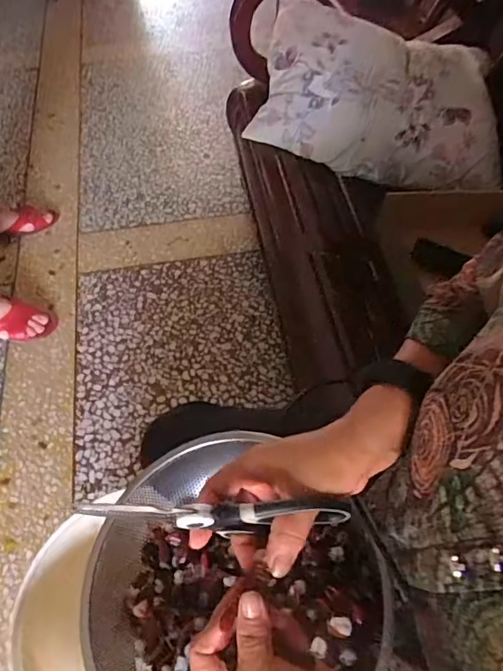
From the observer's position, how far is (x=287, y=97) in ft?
3.521

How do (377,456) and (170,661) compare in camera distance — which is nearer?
(377,456)

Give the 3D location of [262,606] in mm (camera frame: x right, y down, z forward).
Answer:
(7, 178, 333)

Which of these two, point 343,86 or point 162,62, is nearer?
point 343,86

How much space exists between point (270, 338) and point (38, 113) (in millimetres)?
1193

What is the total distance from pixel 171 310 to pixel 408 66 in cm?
78.2

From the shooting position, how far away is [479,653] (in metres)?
0.251

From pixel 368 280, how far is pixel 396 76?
49.5 centimetres

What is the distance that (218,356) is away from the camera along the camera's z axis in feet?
3.708

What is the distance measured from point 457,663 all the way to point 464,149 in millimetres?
1063

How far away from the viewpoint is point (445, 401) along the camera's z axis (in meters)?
0.306

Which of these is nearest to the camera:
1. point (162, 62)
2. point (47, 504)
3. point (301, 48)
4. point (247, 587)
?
point (247, 587)

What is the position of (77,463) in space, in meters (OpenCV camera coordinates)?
(-0.344, 0.252, 0.978)

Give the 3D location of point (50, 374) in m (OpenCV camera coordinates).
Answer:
(-0.444, 0.084, 1.087)

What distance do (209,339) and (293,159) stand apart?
0.441 m

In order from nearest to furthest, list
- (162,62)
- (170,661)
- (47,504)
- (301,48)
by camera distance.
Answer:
1. (170,661)
2. (47,504)
3. (301,48)
4. (162,62)

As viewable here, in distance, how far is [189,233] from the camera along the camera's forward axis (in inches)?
54.40

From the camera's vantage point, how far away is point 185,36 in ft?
6.899

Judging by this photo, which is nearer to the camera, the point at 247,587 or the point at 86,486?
the point at 247,587

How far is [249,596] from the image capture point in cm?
33.5

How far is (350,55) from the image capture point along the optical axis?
3.692ft

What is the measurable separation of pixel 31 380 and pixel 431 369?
0.930m

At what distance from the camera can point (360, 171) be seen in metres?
1.103
